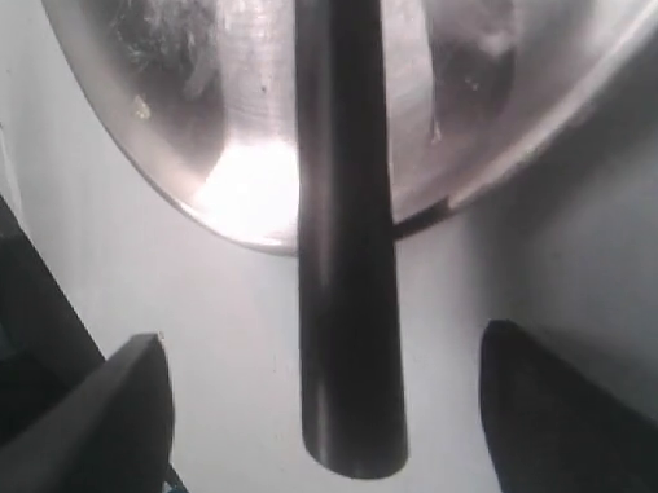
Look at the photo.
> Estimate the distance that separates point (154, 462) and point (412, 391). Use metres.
approximately 0.077 m
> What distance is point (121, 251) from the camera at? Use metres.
approximately 0.293 m
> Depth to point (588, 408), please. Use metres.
approximately 0.092 m
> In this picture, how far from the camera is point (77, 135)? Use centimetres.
approximately 30.5 cm
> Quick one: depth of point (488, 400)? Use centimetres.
approximately 10.3 cm
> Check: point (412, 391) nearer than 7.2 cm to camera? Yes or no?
no
